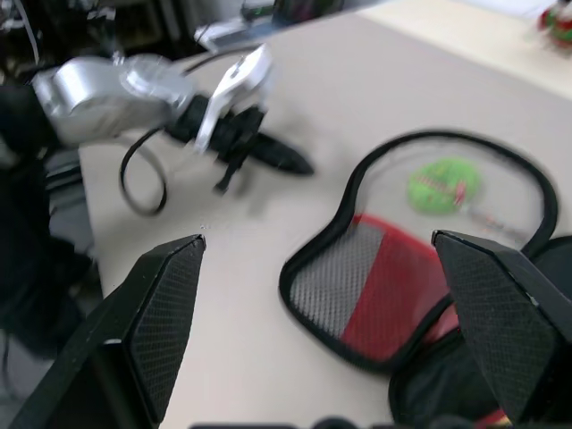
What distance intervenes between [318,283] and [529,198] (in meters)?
0.22

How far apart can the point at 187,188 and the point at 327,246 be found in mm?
173

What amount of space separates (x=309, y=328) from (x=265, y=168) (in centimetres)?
19.5

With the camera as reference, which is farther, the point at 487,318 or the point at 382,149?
the point at 382,149

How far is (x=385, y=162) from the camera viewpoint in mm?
380

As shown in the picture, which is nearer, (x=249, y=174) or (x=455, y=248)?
(x=455, y=248)

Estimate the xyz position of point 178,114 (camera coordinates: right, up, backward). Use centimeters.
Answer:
(-9.8, 9.6, -33.6)

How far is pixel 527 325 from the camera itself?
6.5cm

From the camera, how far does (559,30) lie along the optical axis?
50.1 cm

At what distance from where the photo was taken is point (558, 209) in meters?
0.31

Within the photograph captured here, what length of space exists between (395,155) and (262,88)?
0.17 meters

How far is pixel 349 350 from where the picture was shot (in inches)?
9.82

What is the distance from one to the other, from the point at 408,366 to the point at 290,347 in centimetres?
8.3

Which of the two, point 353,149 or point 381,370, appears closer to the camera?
point 381,370

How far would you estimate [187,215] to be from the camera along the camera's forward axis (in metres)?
0.36

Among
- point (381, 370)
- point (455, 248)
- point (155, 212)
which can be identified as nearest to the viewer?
point (455, 248)

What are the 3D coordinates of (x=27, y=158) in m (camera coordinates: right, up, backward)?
(-0.227, 0.050, -0.311)

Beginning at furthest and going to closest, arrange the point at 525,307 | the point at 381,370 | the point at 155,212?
the point at 155,212
the point at 381,370
the point at 525,307

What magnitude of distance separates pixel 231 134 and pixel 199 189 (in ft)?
0.26

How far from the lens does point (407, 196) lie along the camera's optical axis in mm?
343

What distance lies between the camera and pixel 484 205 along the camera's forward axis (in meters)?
0.33

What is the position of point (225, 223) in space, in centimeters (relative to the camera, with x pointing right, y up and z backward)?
(-5.5, -0.9, -35.1)

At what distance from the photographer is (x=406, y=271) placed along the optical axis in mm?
287
